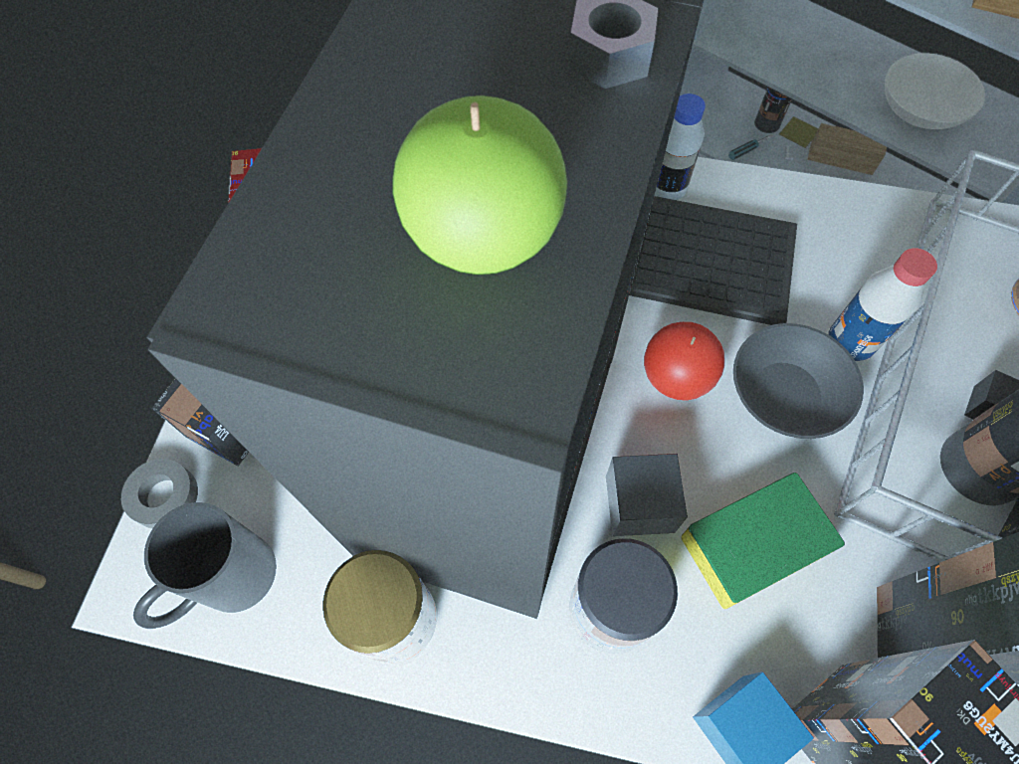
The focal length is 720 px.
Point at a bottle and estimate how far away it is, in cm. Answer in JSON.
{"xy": [682, 147], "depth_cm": 74.5}
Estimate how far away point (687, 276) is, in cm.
75.7
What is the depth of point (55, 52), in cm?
218.8
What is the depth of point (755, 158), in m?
1.642
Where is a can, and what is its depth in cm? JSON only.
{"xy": [622, 596], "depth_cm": 52.7}
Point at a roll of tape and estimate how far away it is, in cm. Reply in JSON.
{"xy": [145, 483], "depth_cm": 67.0}
